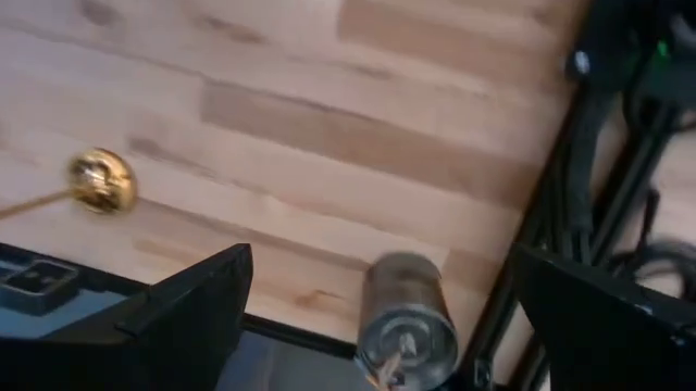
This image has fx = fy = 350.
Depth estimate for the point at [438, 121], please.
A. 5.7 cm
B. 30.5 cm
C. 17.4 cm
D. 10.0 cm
B.
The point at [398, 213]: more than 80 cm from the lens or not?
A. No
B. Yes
A.
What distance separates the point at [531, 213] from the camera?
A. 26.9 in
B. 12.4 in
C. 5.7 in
B.
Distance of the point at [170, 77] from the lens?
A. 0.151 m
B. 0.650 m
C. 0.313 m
C.
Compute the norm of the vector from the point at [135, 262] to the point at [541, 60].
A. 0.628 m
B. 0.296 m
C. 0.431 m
C.
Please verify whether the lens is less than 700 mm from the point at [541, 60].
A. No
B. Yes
B.
